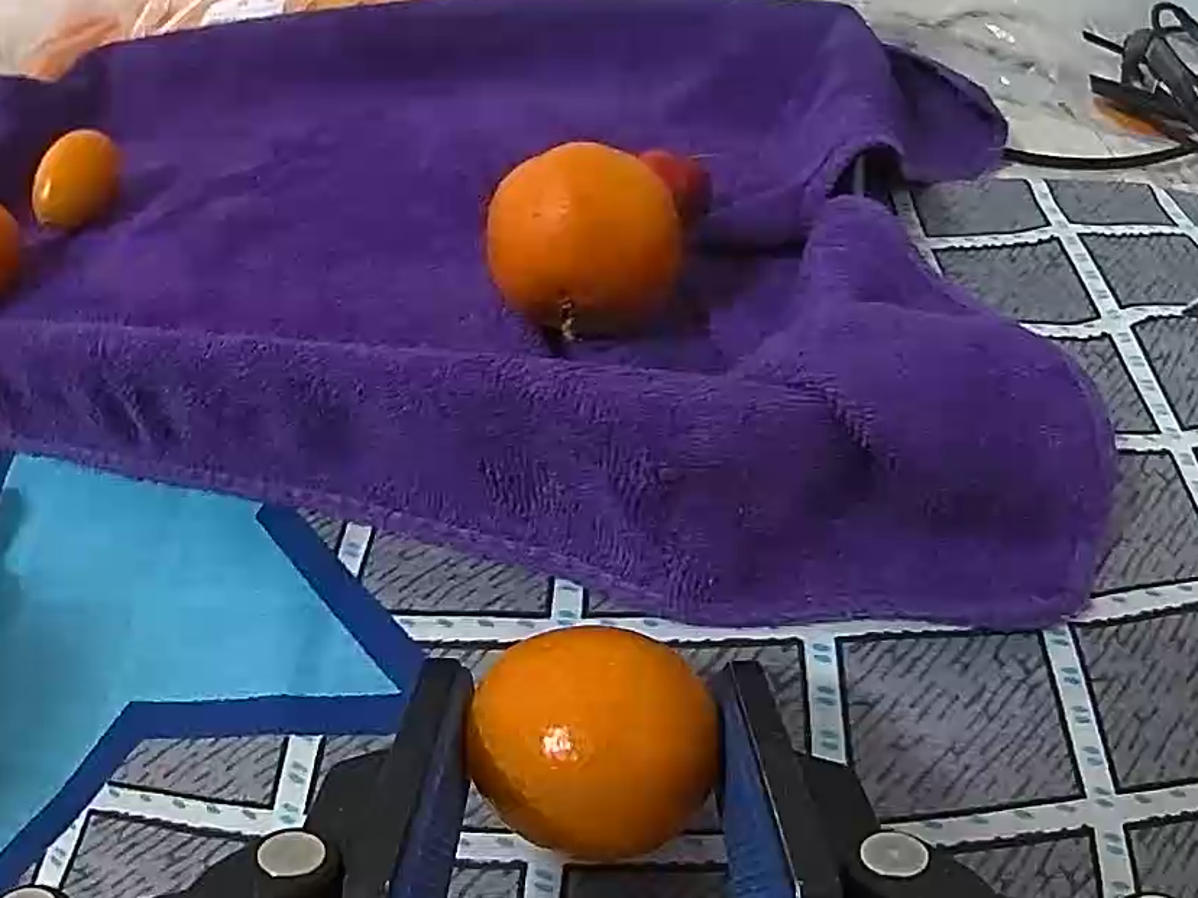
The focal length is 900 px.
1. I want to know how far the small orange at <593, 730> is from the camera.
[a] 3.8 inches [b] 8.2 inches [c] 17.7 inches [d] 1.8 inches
[a]
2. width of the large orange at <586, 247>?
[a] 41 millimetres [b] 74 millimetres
[a]
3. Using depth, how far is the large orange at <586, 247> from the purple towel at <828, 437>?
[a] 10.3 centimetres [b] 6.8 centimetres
[b]
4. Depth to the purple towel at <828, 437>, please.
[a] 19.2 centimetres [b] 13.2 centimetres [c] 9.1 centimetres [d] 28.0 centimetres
[b]
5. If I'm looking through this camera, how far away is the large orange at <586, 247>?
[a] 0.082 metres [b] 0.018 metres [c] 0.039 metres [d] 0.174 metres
[d]
